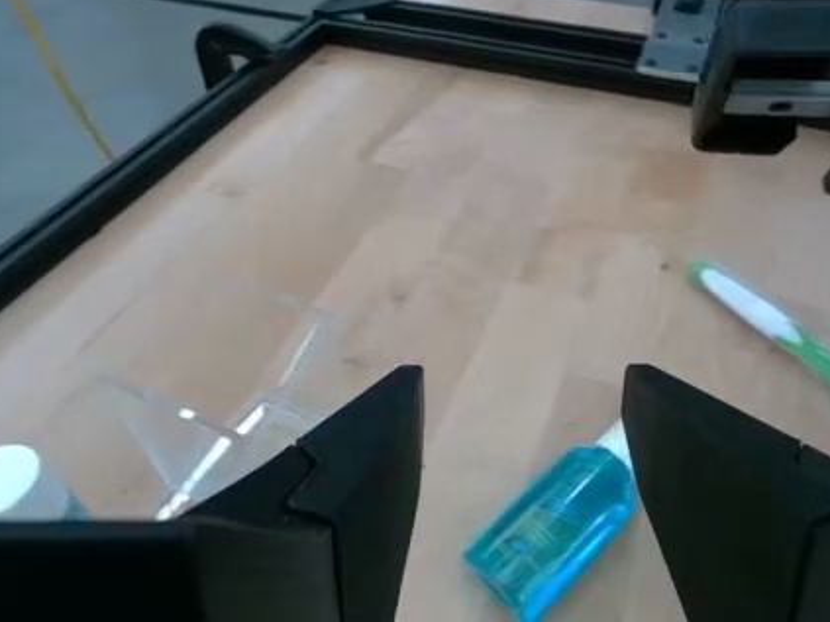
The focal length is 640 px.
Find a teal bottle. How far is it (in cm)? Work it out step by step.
Pixel: (542, 542)
Edges: (534, 485), (599, 550)
Span in the image = sqrt((599 - 534)**2 + (550 - 485)**2) = 92 px
Actual span ~ 3.3 cm
Depth = focal length * actual span / span in the image = 640 * 3.3 / 92 = 23.0 cm
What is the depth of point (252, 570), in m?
0.04
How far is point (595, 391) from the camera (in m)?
0.30
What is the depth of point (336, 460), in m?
0.07
